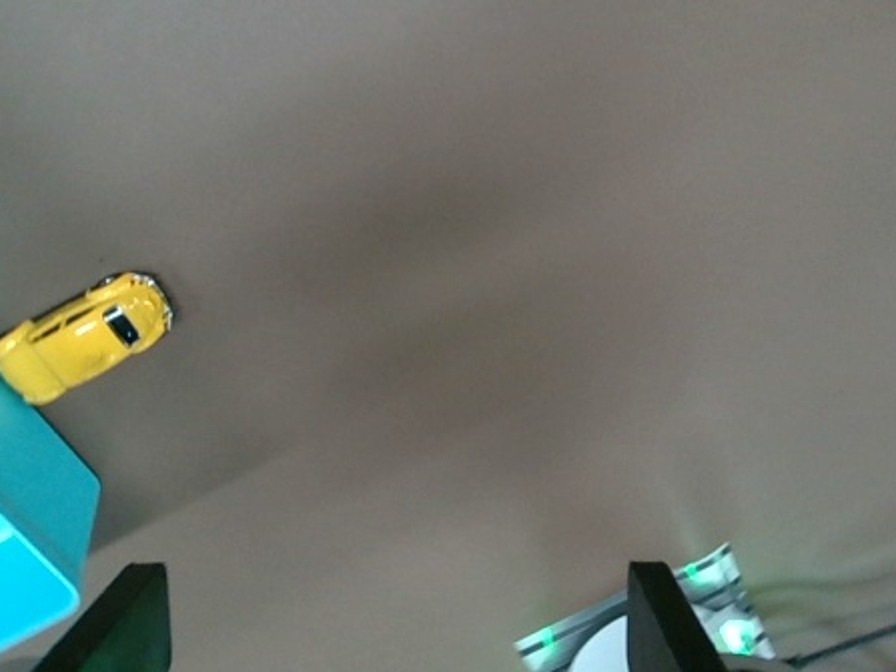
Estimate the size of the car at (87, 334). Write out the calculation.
True size ≈ 11.0 cm
Edges: (5, 380), (163, 292)
Apparent size = sqrt((163 - 5)^2 + (380 - 292)^2) = 181 px
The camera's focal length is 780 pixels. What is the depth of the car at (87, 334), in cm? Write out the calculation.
Distance from the camera = focal length * true size / apparent size = 780 * 11.0 / 181 = 47.4 cm
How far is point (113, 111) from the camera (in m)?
0.43
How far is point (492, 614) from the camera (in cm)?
63.0
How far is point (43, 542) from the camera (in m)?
0.43
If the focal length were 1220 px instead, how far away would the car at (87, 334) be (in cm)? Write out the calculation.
Distance from the camera = focal length * true size / apparent size = 1220 * 11.0 / 181 = 74.1 cm
